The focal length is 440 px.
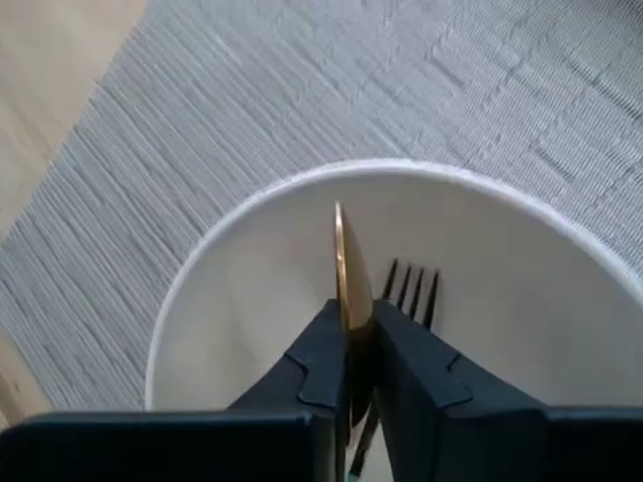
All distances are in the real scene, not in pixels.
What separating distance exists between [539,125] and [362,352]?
112 millimetres

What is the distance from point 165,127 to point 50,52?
97 millimetres

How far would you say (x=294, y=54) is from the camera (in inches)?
7.37

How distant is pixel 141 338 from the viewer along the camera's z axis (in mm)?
226

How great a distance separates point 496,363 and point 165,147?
0.582 feet

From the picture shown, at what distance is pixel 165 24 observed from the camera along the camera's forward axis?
21.3cm

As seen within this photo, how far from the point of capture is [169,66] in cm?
21.3

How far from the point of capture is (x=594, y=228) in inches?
5.79

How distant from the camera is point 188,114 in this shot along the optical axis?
0.210 meters

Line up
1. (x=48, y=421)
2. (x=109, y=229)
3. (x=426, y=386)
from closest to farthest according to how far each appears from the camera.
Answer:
(x=48, y=421) → (x=426, y=386) → (x=109, y=229)

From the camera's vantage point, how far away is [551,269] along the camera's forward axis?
4.15 inches

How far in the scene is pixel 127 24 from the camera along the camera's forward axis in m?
0.222

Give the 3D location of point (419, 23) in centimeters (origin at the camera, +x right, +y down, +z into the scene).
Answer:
(3.8, -8.3, 16.6)

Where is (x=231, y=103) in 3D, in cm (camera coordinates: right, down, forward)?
(-4.2, -6.3, 20.0)

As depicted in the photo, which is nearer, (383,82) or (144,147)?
(383,82)

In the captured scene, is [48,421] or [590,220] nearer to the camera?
[48,421]

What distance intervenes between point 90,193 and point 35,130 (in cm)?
5.8
